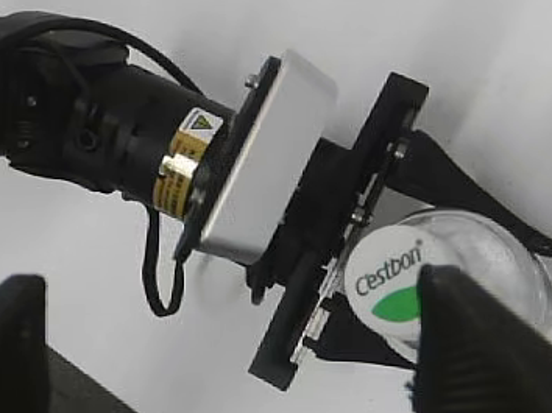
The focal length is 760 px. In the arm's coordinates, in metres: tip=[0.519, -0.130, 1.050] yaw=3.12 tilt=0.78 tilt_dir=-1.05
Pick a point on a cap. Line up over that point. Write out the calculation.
Cap: at (395, 284)
Spot straight below the gripper: (396, 334)
Offset right in the picture ≈ 0.000 m
Offset up in the picture ≈ 0.014 m
Picture right, in the arm's axes = (cos(yaw), sin(yaw)) = (cos(3.12), sin(3.12)) = (-1.000, 0.022)
Picture up, in the arm's axes = (-sin(yaw), cos(yaw)) = (-0.022, -1.000)
Move = offset right × picture right + offset up × picture up = 0.000 × (-1.000, 0.022) + 0.014 × (-0.022, -1.000) = (0.000, -0.014) m
Target = tip + move = (0.519, -0.130) + (0.000, -0.014) = (0.519, -0.144) m
Length of the move = √(0.000² + (-0.014)²) = 0.014 m
Already lined up (within 0.02 m)? 0.014 < 0.02, so yes
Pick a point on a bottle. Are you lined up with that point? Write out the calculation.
Bottle: at (501, 270)
Spot straight below the gripper: (396, 334)
Offset right in the picture ≈ 0.022 m
Offset up in the picture ≈ 0.021 m
Picture right, in the arm's axes = (cos(yaw), sin(yaw)) = (cos(3.12), sin(3.12)) = (-1.000, 0.022)
Picture up, in the arm's axes = (-sin(yaw), cos(yaw)) = (-0.022, -1.000)
Move = offset right × picture right + offset up × picture up = 0.022 × (-1.000, 0.022) + 0.021 × (-0.022, -1.000) = (-0.022, -0.021) m
Target = tip + move = (0.519, -0.130) + (-0.022, -0.021) = (0.497, -0.151) m
Length of the move = √((-0.022)² + (-0.021)²) = 0.030 m
Lined up (within 0.02 m)? 0.030 ≥ 0.02, so no
